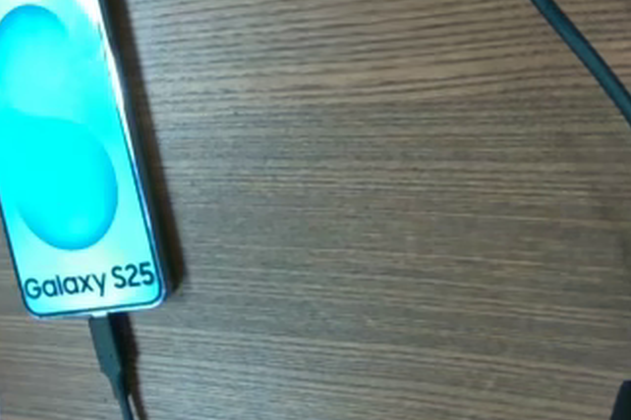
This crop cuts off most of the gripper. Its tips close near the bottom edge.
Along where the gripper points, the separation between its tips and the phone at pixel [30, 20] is seven inches.
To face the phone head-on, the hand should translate four inches to the left and one inch up.
